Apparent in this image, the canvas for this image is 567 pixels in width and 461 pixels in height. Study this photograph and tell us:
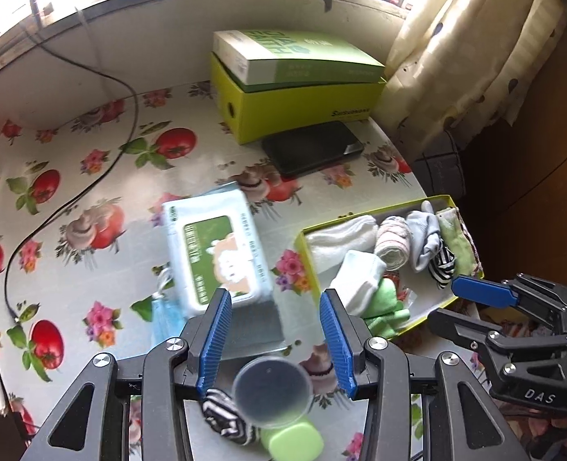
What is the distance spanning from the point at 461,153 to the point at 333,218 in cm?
81.0

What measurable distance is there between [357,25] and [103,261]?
0.616 m

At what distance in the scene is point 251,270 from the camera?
0.223 metres

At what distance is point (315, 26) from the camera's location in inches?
14.32

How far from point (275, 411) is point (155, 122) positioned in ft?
1.452

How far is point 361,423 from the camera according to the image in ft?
0.759

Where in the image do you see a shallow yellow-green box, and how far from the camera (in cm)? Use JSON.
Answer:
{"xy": [300, 239], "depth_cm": 28.8}

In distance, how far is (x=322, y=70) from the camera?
0.296 metres

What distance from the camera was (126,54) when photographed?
0.282 metres

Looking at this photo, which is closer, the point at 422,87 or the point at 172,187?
the point at 172,187

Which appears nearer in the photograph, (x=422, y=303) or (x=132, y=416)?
(x=132, y=416)

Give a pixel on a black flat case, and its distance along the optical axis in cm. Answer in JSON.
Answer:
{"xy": [312, 151], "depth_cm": 37.3}

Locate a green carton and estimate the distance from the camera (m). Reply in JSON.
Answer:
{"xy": [294, 80], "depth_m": 0.294}

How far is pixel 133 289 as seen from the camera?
25.2 centimetres

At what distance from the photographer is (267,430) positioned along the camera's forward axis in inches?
7.24

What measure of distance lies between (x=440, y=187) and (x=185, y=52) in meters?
0.747

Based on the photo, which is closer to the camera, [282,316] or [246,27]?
[282,316]

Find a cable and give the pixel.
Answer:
(80, 195)

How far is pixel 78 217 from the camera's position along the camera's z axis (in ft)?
0.885

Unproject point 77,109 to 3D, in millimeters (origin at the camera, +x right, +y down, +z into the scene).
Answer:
(-387, -232, 316)

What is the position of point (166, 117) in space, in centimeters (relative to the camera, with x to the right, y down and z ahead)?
(-19.8, -19.5, 36.9)
